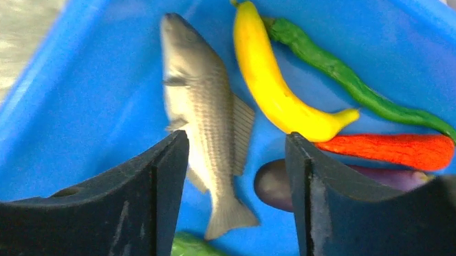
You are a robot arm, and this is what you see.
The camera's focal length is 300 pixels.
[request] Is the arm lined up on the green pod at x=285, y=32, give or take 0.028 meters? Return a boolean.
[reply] false
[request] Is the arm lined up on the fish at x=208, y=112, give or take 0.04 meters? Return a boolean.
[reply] false
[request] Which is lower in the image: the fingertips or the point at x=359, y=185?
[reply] In the image, the point at x=359, y=185 appears lower than the fingertips.
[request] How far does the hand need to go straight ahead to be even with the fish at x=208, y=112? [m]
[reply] The gripper's remaining advance to be level with the fish at x=208, y=112 is 0.078 meters.
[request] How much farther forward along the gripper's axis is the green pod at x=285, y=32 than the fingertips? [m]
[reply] Looking down the gripper's axis, the fingertips are behind the green pod at x=285, y=32 by 0.154 meters.
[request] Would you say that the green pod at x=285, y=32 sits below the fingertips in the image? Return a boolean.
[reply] False.
